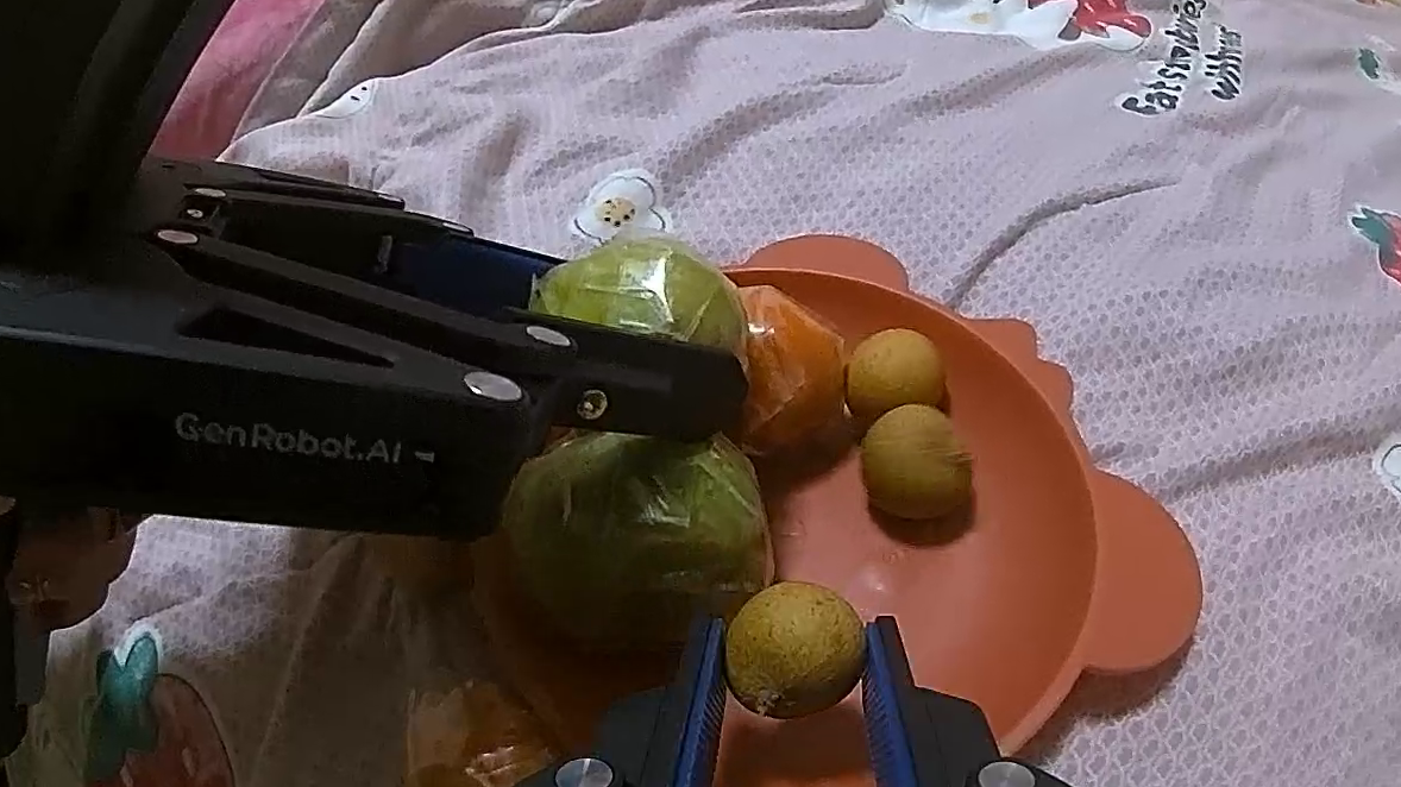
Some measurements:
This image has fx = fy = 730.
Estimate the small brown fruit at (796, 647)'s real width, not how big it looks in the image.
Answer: 0.021 m.
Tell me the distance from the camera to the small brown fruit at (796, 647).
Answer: 0.107 m.
